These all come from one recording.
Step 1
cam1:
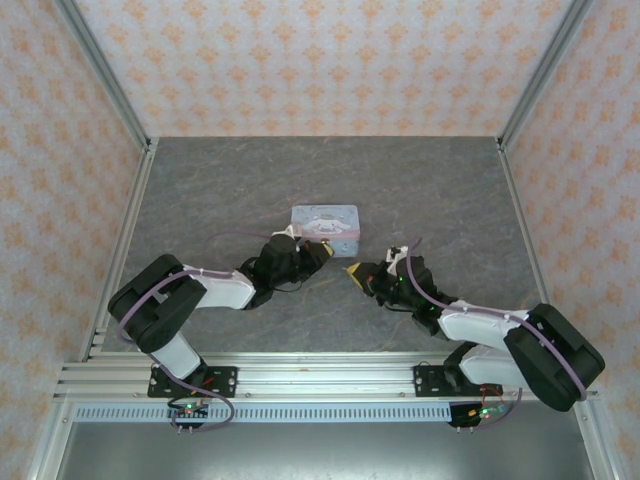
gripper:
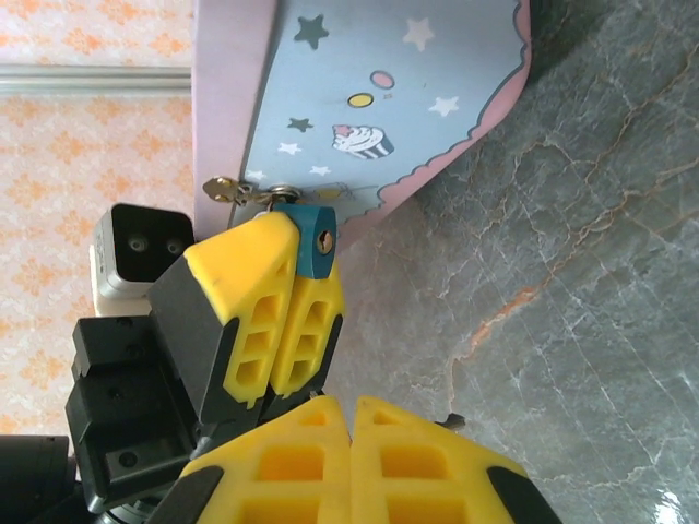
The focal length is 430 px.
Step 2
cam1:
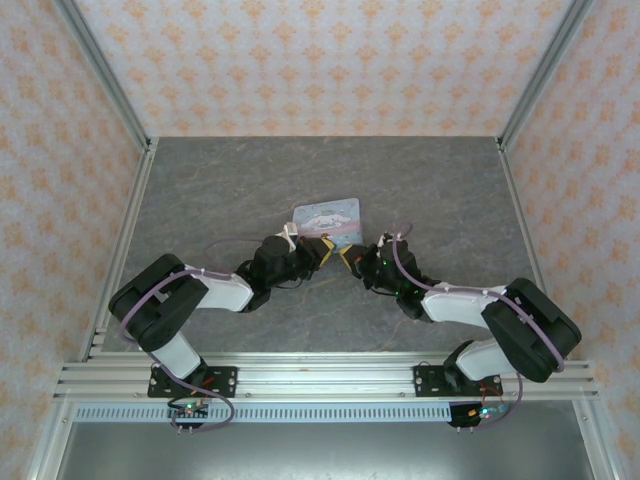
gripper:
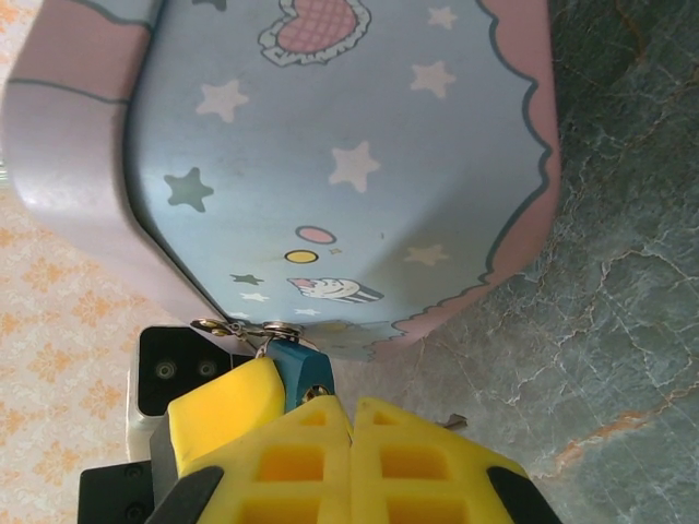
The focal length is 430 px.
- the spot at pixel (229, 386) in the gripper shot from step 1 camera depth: 140 millimetres
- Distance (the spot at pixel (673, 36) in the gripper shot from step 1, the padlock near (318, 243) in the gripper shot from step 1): 110 millimetres
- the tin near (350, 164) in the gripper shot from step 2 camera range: 57 millimetres
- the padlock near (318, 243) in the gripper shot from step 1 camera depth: 143 millimetres
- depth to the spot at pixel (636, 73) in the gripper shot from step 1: 112 millimetres
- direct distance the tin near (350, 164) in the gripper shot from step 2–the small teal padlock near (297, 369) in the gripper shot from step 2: 69 millimetres
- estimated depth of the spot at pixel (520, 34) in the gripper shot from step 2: 79 millimetres
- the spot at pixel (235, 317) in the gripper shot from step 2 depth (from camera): 112 millimetres
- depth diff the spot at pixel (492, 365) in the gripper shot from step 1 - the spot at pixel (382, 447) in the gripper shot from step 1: 117 millimetres
